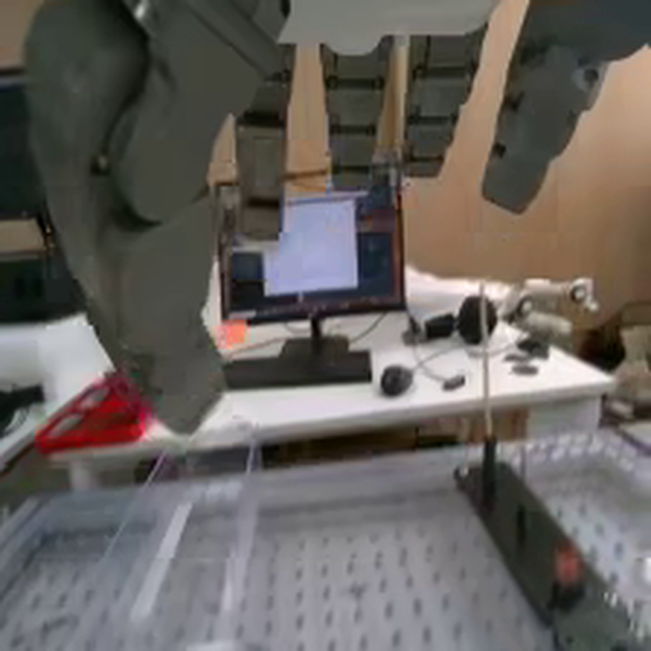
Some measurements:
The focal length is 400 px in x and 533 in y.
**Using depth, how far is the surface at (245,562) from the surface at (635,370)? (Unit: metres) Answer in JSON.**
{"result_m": 2.474}

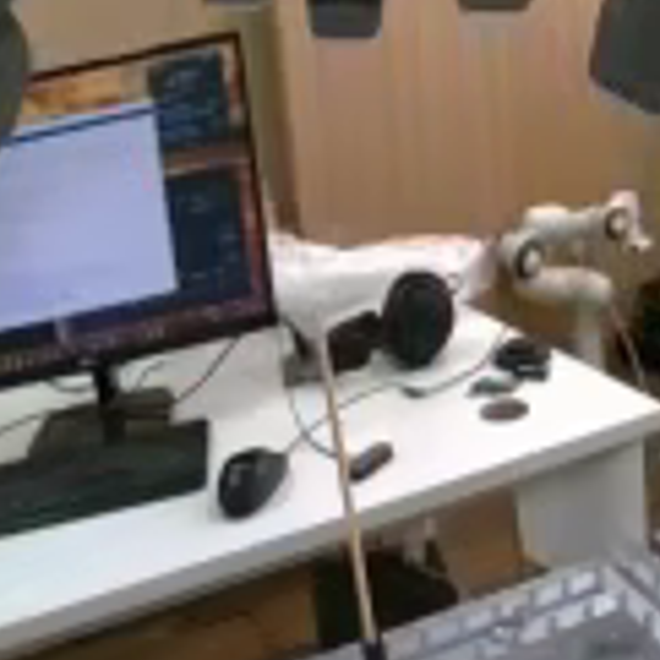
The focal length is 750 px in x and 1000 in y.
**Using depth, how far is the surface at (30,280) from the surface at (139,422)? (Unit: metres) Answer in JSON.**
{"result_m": 0.211}

